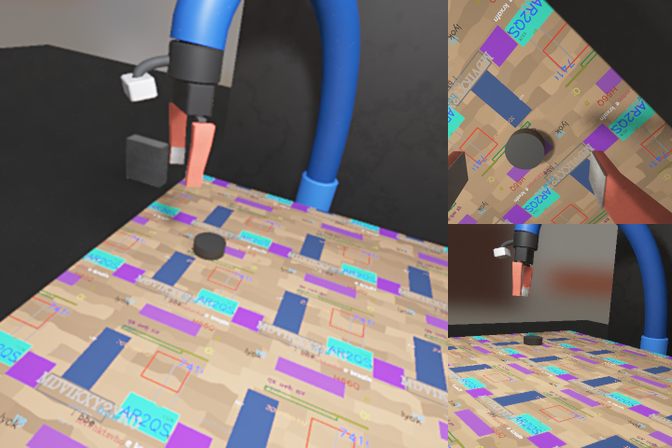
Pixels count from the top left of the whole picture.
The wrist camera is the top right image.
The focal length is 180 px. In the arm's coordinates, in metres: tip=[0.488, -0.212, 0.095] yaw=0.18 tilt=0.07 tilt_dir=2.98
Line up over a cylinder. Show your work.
Cylinder: pixel (525, 149)
Spot straight below the gripper: (542, 113)
Error right in the picture: about -0.023 m
Error up in the picture: about -0.047 m
Picture right, in the arm's axes = (cos(yaw), sin(yaw)) = (cos(0.18), sin(0.18)) = (0.984, 0.179)
Picture up, in the arm's axes = (-sin(yaw), cos(yaw)) = (-0.179, 0.984)
Move = error right * picture right + error up * picture up = -0.023 * (0.984, 0.179) + (-0.047) * (-0.179, 0.984) = (-0.014, -0.050) m
Goal = tip + move = (0.488, -0.212) + (-0.014, -0.050) = (0.474, -0.262) m
Length of the move = sqrt((-0.014)^2 + (-0.050)^2) = 0.052 m
Lined up already (within 0.02 m)? 0.052 >= 0.02, so no
